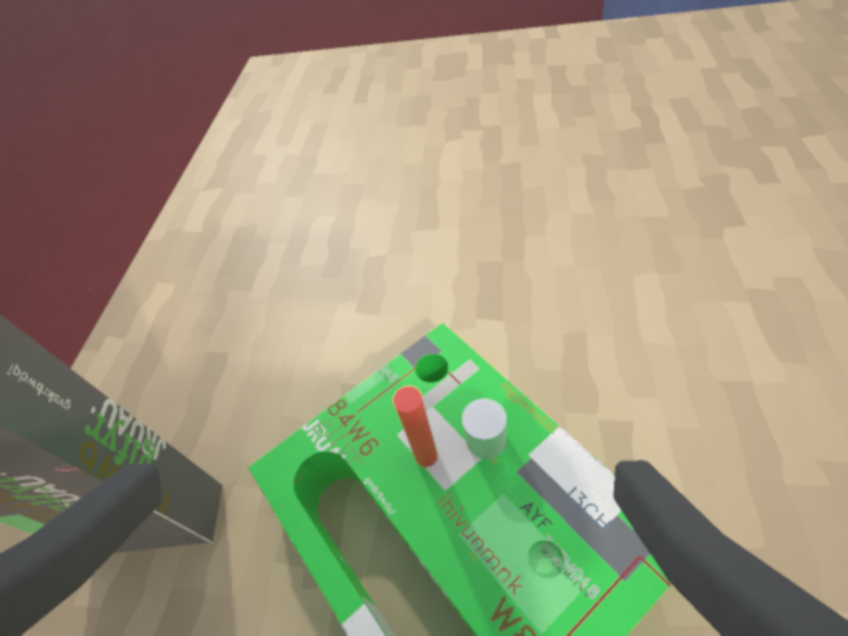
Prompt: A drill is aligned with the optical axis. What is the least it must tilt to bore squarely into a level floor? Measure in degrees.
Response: 38 degrees

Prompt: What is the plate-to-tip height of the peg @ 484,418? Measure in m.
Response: 0.017 m

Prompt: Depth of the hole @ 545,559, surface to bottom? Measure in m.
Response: 0.003 m

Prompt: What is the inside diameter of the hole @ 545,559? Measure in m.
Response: 0.011 m

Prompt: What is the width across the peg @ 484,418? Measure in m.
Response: 0.015 m

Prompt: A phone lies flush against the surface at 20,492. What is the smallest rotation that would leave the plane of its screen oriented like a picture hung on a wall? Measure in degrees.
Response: 0 degrees

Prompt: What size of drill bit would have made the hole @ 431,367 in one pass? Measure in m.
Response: 0.014 m

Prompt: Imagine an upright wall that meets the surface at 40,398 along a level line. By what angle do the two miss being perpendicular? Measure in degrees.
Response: 90 degrees

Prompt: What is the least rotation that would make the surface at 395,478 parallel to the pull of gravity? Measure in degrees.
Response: 90 degrees

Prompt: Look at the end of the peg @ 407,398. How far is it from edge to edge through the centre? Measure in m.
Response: 0.008 m

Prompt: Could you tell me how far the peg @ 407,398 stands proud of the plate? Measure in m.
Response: 0.043 m

